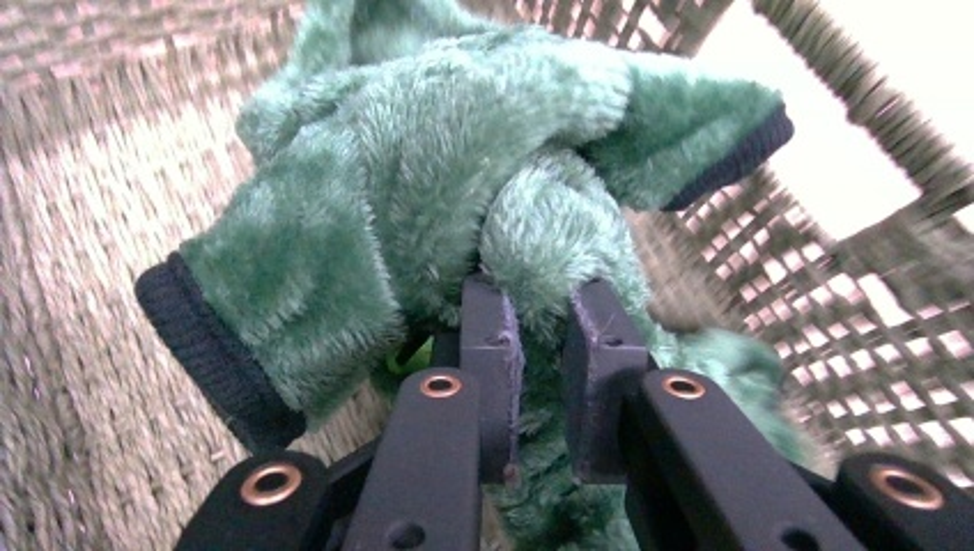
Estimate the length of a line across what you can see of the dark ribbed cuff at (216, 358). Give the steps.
True size: about 1.1 cm
Opposite edges: (190, 378), (238, 342)
Size in the image = sqrt((238 - 190)^2 + (378 - 342)^2) = 60 px
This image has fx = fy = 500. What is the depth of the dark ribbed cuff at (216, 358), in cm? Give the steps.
Distance = focal length * true size / size in the image = 500 * 1.1 / 60 = 9.2 cm
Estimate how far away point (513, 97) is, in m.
0.096
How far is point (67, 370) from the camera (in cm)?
18.9
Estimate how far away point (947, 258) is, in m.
0.138
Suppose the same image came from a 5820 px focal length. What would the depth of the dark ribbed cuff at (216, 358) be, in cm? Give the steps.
Distance = focal length * true size / size in the image = 5820 * 1.1 / 60 = 106.7 cm
